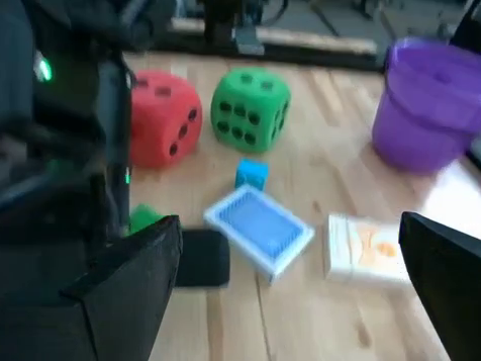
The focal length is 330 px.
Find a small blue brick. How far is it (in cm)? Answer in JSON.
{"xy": [252, 176], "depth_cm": 34.7}
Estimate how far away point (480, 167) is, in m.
0.481
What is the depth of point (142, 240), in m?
0.084
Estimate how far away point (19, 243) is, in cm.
12.3
